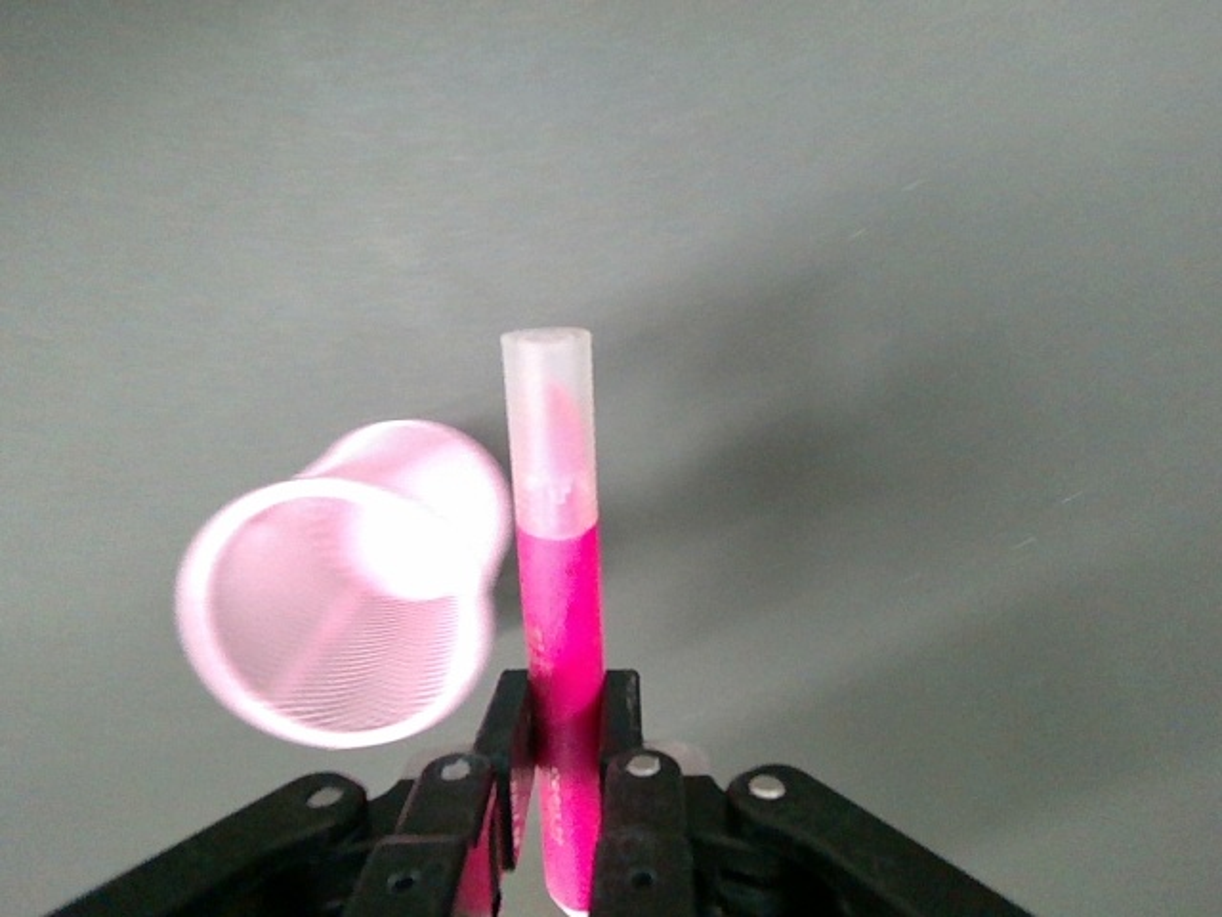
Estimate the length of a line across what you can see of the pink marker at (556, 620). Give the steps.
Physical size ≈ 1.5 cm
Edge pixels: (523, 623), (600, 618)
Apparent size = √((600 − 523)² + (623 − 618)²) = 77 px
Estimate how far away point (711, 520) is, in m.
0.321
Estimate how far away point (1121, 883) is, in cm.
38.3
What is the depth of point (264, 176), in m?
0.277
